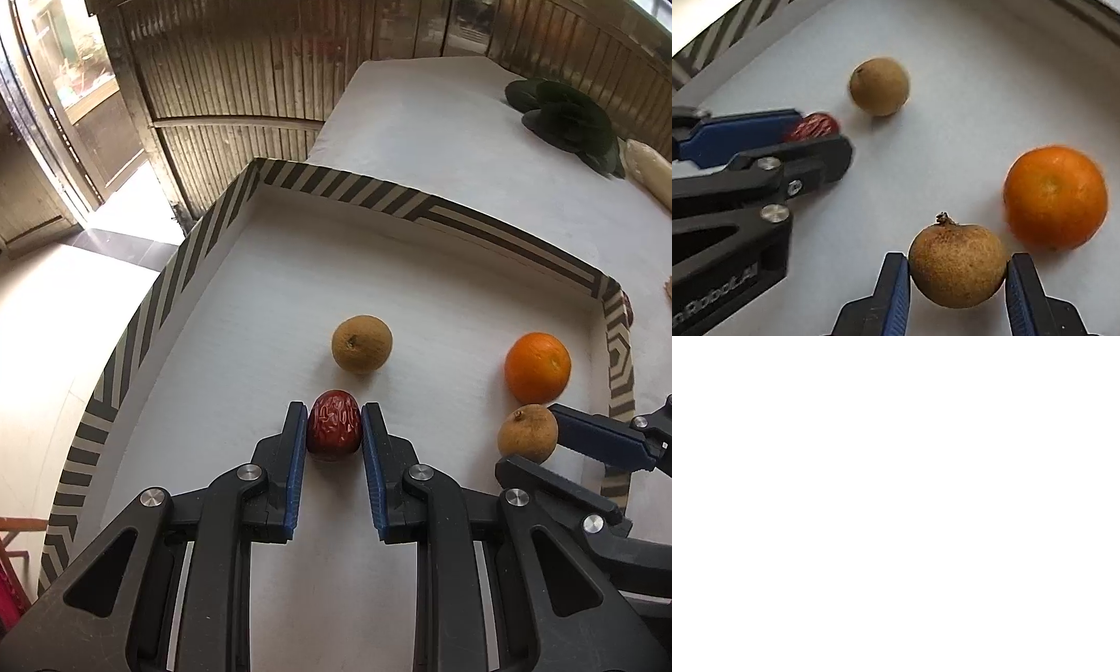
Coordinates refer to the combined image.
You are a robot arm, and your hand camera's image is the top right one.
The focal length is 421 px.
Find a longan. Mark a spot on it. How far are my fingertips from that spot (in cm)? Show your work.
Where the fingertips would meet: at (953, 276), depth ≈ 12.9 cm
Longan: at (957, 267), depth ≈ 11.0 cm
Ahead = object depth − fingertip depth = 11.0 − 12.9 = -1.9 cm
Right of the fingertips ≈ 0.1 cm
Down from the fingertips ≈ -0.8 cm
Straight-line distance = √(ahead² + right² + down²) = √((-1.9)² + 0.1² + (-0.8)²) = 2.1 cm
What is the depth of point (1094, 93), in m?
0.159
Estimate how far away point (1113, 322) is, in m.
0.121
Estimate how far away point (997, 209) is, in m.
0.147
